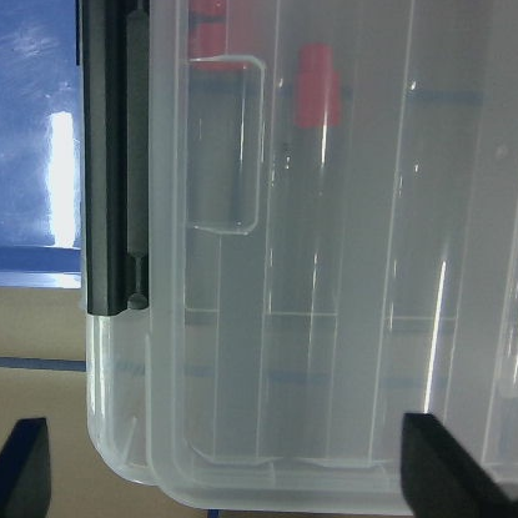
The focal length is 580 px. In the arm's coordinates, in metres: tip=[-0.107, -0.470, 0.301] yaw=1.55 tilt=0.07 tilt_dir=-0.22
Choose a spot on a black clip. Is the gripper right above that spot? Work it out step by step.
Black clip: pixel (109, 131)
Going straight down, the gripper lands at: (200, 223)
Error right in the picture: about -0.045 m
Error up in the picture: about 0.079 m
Picture right, in the arm's axes = (cos(yaw), sin(yaw)) = (cos(1.55), sin(1.55)) = (0.021, 1.000)
Picture up, in the arm's axes = (-sin(yaw), cos(yaw)) = (-1.000, 0.021)
Move = error right * picture right + error up * picture up = -0.045 * (0.021, 1.000) + 0.079 * (-1.000, 0.021) = (-0.080, -0.043) m
New position = tip + move = (-0.107, -0.470) + (-0.080, -0.043) = (-0.187, -0.513) m
Distance to move = sqrt((-0.080)^2 + (-0.043)^2) = 0.091 m
Lined up (within 0.02 m)? 0.091 >= 0.02, so no
